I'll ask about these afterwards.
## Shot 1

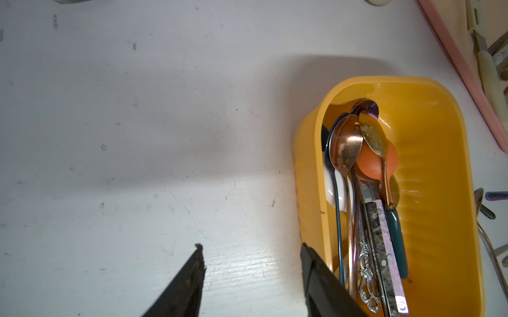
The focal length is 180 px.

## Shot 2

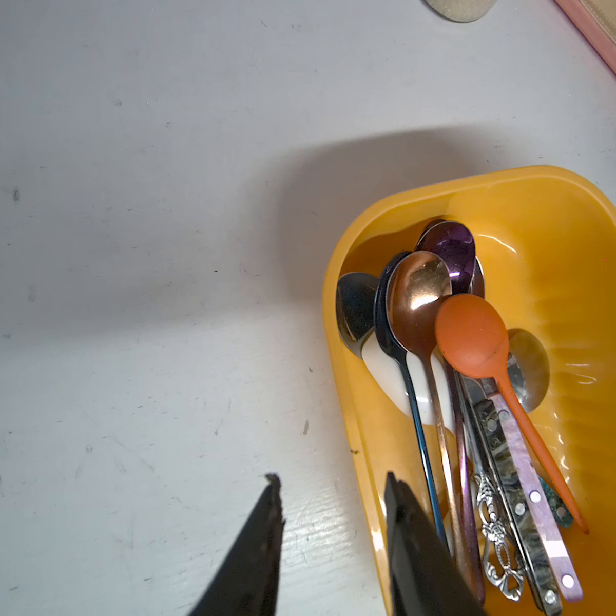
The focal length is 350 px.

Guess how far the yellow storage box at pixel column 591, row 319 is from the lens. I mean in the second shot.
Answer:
201 mm
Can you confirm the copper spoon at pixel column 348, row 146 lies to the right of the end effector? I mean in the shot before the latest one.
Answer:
yes
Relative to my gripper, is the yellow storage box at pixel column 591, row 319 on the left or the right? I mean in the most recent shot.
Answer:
right
